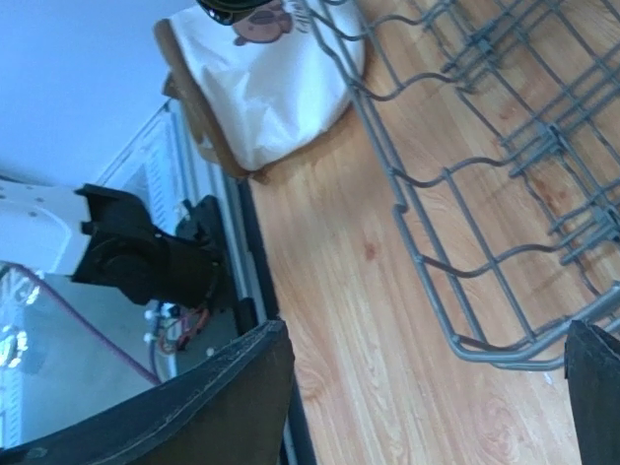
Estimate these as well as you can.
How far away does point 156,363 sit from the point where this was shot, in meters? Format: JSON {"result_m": 0.716}
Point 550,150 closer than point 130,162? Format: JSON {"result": true}
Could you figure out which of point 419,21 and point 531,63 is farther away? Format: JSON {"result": "point 419,21"}
